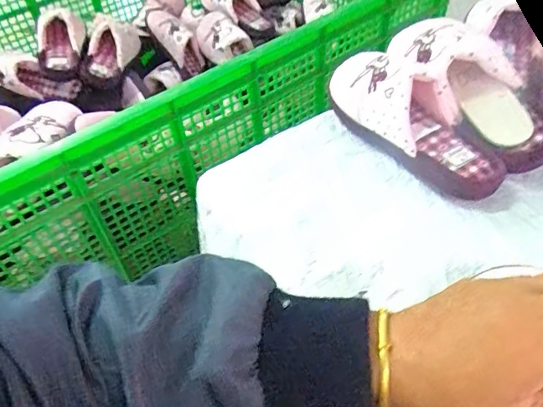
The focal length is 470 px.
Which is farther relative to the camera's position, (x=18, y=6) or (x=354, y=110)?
(x=18, y=6)

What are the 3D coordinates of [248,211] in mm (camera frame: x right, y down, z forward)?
(-24, 8, 481)

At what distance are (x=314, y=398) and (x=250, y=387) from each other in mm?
42

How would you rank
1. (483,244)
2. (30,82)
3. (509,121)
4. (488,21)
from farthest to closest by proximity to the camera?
(30,82)
(488,21)
(509,121)
(483,244)

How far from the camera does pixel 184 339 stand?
0.258 metres

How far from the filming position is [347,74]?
56.4cm

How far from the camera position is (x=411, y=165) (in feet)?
1.645

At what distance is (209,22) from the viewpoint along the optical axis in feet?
3.780

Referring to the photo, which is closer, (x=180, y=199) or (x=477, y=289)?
(x=477, y=289)

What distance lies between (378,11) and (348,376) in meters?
0.686

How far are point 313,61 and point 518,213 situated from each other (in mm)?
433

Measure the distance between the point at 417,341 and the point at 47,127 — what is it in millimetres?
592

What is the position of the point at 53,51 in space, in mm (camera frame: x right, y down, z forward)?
(-425, -296, 910)

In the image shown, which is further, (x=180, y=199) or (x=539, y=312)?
(x=180, y=199)

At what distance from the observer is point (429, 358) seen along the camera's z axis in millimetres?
245

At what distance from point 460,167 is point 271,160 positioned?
19.7 centimetres

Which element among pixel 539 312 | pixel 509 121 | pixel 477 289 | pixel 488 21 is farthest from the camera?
pixel 488 21

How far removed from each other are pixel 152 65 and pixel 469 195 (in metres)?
0.942

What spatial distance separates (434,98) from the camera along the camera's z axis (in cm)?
50.2

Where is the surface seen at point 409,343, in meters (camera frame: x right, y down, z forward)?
(0.075, 0.077, 0.255)

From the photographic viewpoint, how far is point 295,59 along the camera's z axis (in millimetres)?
744

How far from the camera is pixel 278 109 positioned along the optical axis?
79.7cm

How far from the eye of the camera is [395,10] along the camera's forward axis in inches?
32.49
